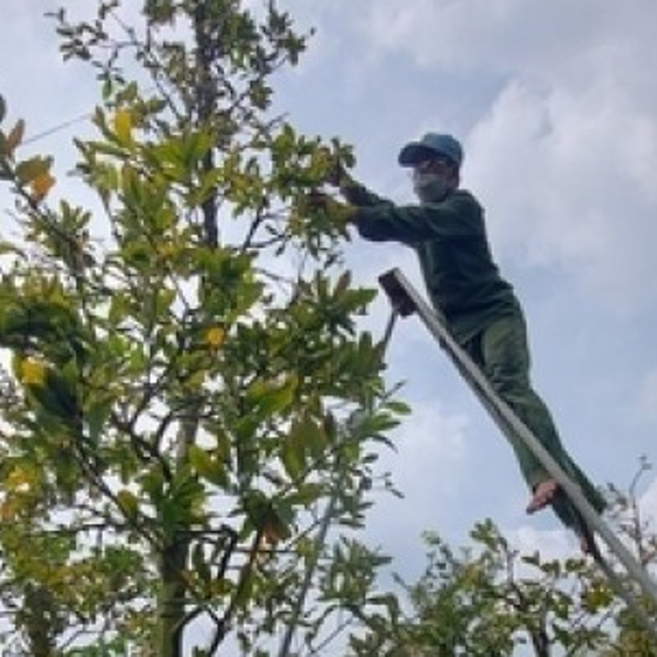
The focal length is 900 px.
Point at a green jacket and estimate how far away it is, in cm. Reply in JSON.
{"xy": [442, 255], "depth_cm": 372.6}
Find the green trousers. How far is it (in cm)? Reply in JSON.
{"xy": [527, 405], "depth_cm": 326.3}
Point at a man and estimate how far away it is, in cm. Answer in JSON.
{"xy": [473, 303], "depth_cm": 376.0}
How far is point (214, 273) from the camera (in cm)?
205.7
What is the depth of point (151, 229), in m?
2.13
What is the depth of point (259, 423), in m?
1.87
